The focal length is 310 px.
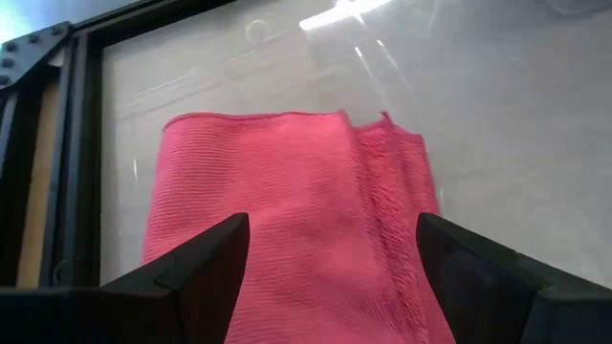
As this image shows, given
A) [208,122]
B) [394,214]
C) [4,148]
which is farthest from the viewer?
[4,148]

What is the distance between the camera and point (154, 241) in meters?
0.16

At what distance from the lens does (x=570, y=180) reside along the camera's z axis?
6.54 inches

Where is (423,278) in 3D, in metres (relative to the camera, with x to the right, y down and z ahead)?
(0.055, 0.050, 0.148)

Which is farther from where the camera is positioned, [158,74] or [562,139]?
[158,74]

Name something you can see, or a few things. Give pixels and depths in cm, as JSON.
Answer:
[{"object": "flat pink towel", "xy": [286, 229], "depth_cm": 16.3}]

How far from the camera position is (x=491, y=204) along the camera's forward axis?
0.17 m

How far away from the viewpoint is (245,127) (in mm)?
197

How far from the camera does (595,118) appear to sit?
0.18 metres

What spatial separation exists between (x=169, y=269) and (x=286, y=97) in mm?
175

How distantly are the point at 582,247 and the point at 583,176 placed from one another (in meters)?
0.04

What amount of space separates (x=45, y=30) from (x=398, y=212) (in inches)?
13.66

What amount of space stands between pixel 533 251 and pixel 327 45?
189 mm

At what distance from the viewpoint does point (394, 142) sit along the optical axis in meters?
0.17

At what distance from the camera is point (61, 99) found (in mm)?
239

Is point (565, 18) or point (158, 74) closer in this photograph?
point (565, 18)

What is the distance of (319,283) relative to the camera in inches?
5.97

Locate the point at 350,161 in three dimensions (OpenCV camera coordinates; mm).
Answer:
(23, -7, 172)
